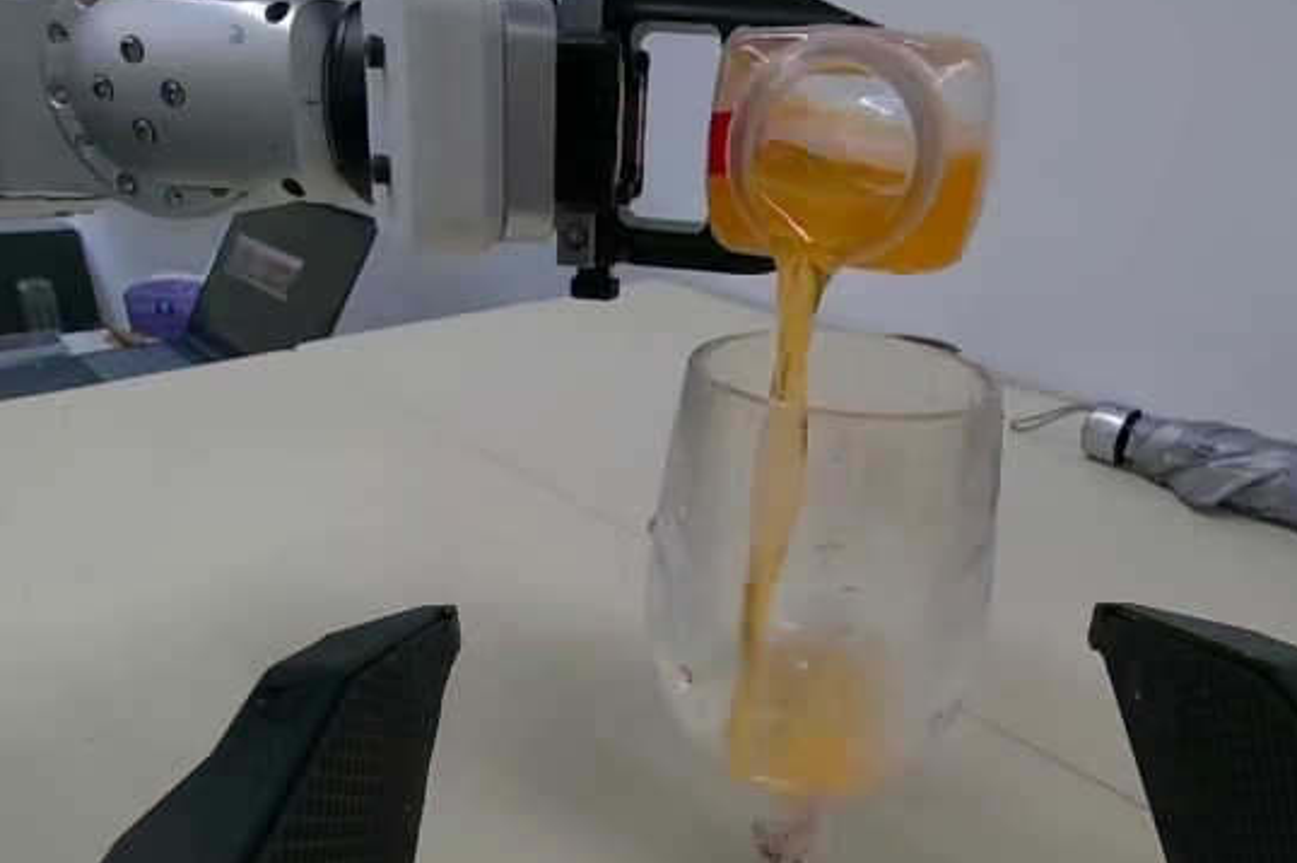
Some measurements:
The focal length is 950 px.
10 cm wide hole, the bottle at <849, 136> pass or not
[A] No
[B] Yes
B
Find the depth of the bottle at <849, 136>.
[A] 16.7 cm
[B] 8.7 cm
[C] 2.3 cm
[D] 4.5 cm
A
